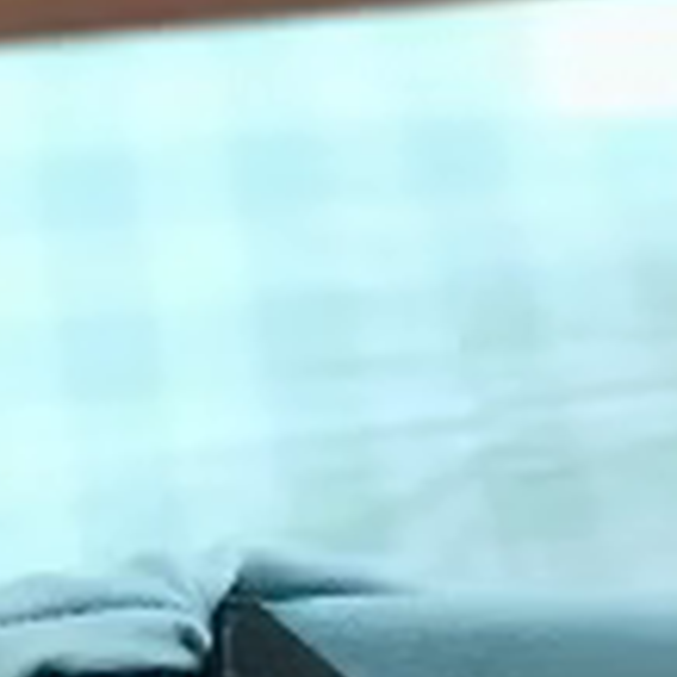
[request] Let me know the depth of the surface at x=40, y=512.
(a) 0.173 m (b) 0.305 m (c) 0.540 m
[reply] c
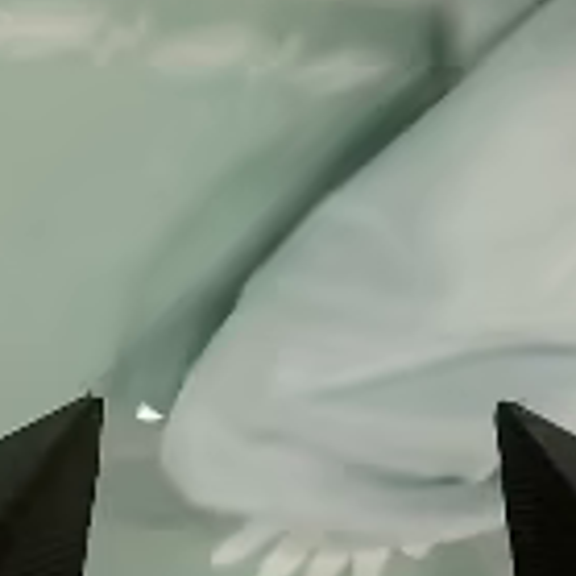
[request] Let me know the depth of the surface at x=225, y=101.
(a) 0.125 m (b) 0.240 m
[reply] b
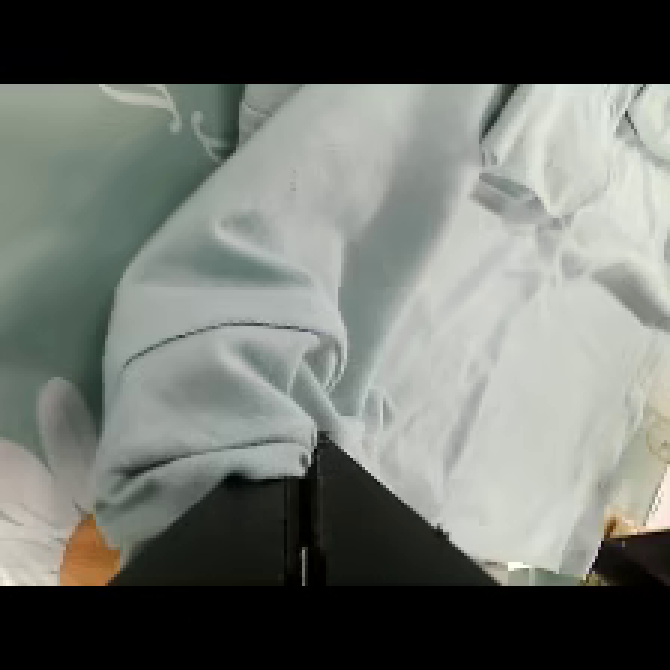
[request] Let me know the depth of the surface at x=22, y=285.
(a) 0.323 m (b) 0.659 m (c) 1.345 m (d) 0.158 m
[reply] d
